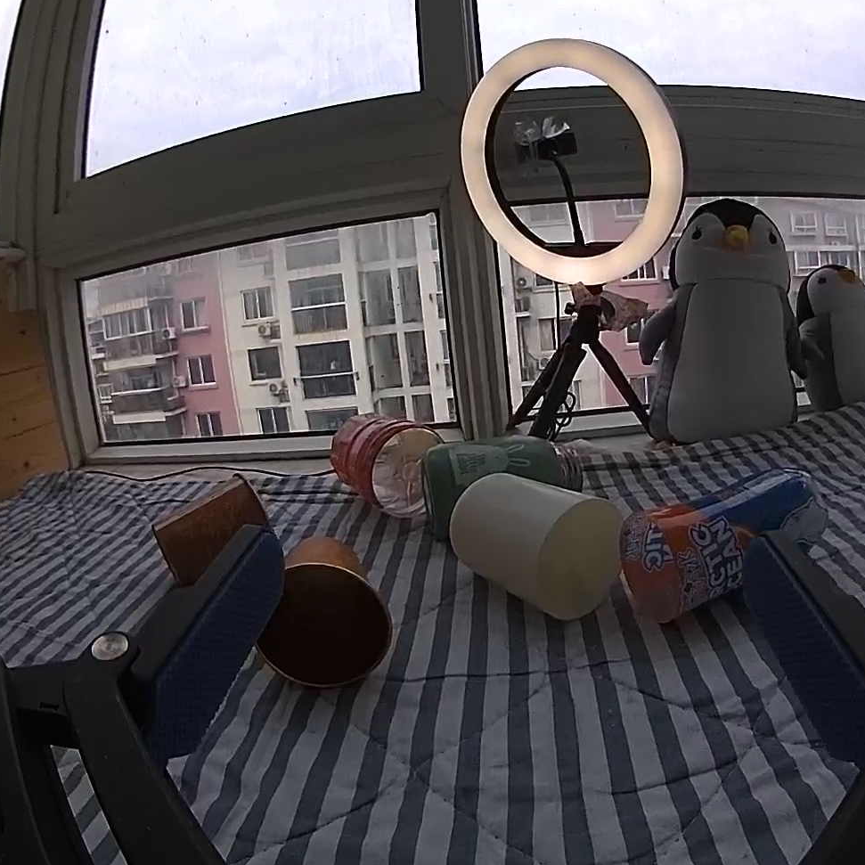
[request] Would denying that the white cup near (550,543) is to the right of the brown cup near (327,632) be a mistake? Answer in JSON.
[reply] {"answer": "yes"}
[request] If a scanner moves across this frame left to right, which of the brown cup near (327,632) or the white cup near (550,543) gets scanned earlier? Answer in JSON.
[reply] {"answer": "the brown cup"}
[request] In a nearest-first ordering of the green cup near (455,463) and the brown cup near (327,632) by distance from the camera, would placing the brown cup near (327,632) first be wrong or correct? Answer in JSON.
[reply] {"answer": "correct"}
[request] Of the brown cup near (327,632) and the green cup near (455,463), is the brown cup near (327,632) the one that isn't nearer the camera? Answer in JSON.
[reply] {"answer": "no"}
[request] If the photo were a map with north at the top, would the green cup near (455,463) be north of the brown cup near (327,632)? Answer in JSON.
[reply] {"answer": "yes"}
